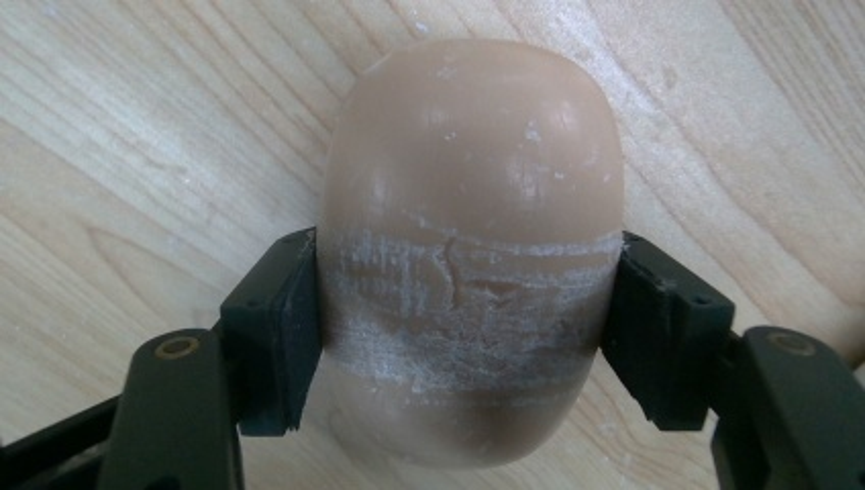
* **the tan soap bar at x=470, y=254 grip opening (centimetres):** 4.8
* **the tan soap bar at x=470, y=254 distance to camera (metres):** 0.060
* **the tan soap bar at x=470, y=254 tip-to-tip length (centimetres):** 7.3
